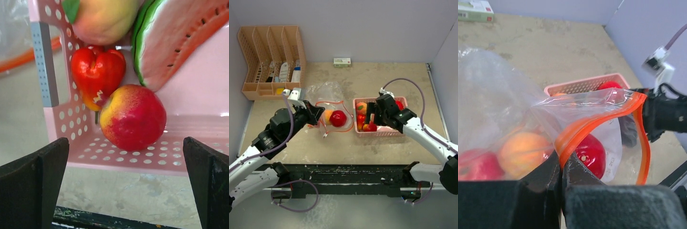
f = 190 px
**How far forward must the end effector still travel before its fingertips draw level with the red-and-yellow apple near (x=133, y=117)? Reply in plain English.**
It's 36 mm.

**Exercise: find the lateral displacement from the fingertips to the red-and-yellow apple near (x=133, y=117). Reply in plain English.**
Roughly 7 mm to the right for the red-and-yellow apple near (x=133, y=117).

